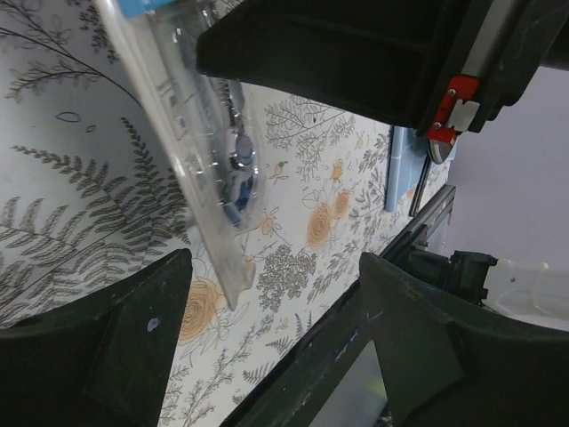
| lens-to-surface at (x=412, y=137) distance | 18 in. |
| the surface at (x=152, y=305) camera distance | 4 in. |
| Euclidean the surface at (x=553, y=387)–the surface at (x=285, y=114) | 9 in. |
